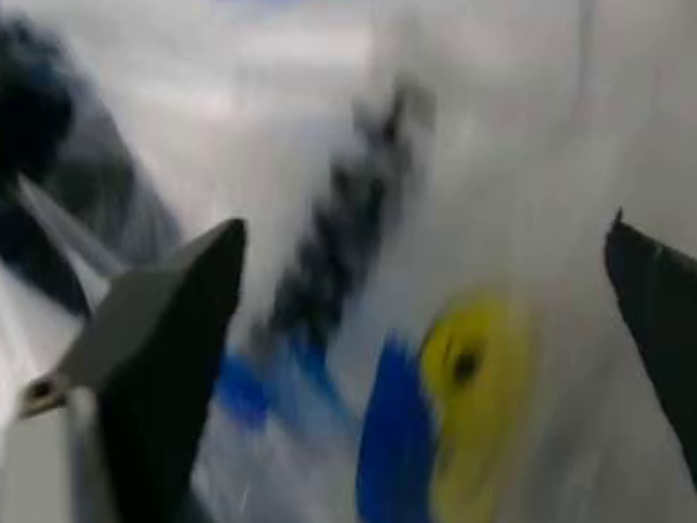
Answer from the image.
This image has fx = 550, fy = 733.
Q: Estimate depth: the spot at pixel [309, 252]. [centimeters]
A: Around 25 cm.
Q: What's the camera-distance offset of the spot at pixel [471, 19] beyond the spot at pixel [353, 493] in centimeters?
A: Around 8 cm.
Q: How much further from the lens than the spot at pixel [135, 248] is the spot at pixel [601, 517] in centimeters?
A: Around 4 cm.
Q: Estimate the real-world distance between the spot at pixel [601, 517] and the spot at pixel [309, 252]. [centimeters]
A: Around 18 cm.
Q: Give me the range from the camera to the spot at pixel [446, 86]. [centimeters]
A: Around 26 cm.
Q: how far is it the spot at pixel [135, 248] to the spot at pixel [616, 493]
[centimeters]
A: Around 25 cm.
